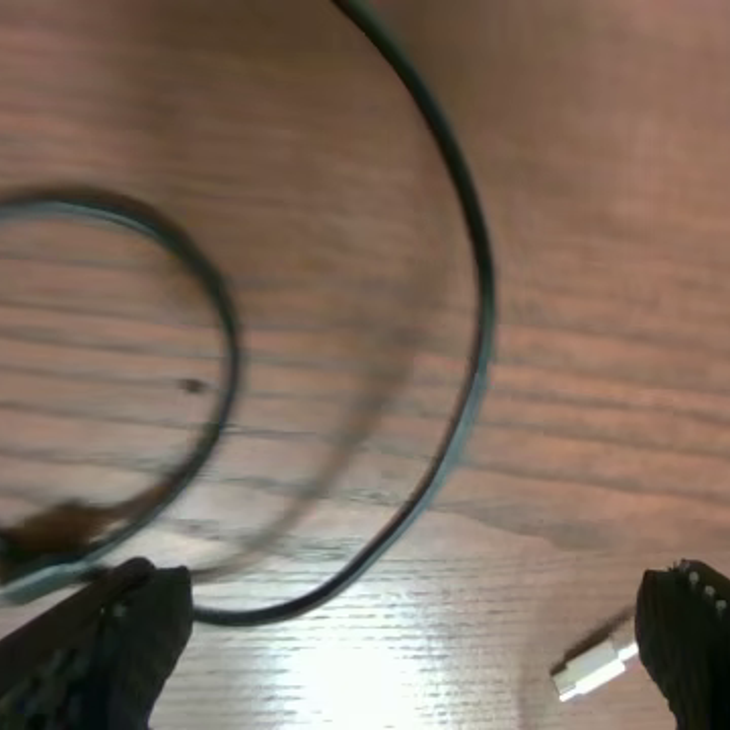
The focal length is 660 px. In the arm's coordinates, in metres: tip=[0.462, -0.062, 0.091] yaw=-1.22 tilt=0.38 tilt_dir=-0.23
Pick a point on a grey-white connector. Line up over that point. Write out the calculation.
Grey-white connector: pixel (597, 666)
Going straight down, the gripper lands at: (341, 433)
Offset right in the picture ≈ 0.086 m
Offset up in the picture ≈ -0.085 m
Picture right, in the arm's axes = (cos(yaw), sin(yaw)) = (cos(-1.22), sin(-1.22)) = (0.344, -0.939)
Picture up, in the arm's axes = (-sin(yaw), cos(yaw)) = (0.939, 0.344)
Move = offset right × picture right + offset up × picture up = 0.086 × (0.344, -0.939) + (-0.085) × (0.939, 0.344) = (-0.050, -0.110) m
Target = tip + move = (0.462, -0.062) + (-0.050, -0.110) = (0.412, -0.172) m
Distance to move = √((-0.050)² + (-0.110)²) = 0.121 m
Already lined up (within 0.02 m)? 0.121 ≥ 0.02, so no
